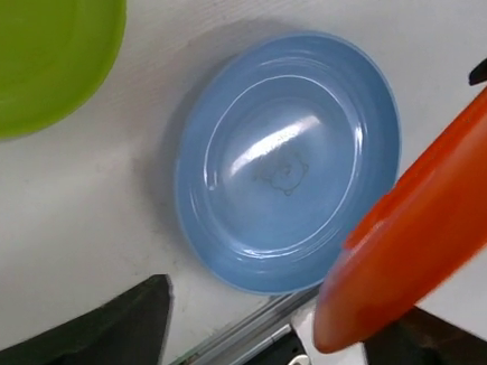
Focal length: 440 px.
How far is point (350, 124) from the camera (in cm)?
35.5
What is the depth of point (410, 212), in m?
0.100
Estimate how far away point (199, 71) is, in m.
0.287
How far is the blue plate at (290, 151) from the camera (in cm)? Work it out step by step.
Physical size ≈ 18.9 cm
Opposite edges: (205, 264), (361, 52)
Apparent size = √((361 − 205)² + (264 − 52)²) = 263 px
Distance = focal length × physical size ÷ apparent size = 440 × 18.9 ÷ 263 = 31.6 cm
